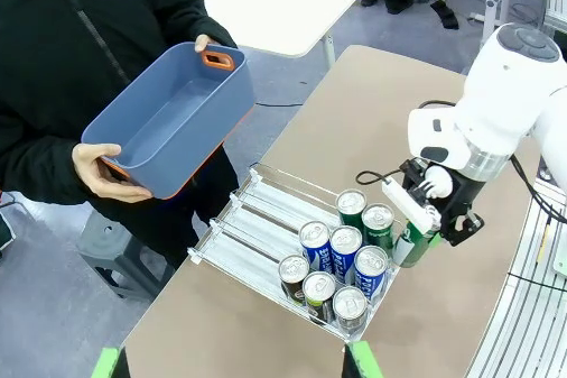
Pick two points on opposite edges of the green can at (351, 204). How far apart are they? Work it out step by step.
True span ≈ 6.1 cm
Opposite edges: (351, 190), (351, 226)
Span in the image = 226 − 190 = 36 px
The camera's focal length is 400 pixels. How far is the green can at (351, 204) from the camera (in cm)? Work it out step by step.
Depth = focal length × true span ÷ span in the image = 400 × 6.1 ÷ 36 = 67.8 cm
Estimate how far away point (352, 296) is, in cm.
58.9
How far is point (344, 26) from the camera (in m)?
2.520
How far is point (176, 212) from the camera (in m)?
1.027
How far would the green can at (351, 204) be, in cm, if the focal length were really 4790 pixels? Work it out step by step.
Depth = focal length × true span ÷ span in the image = 4790 × 6.1 ÷ 36 = 811.6 cm
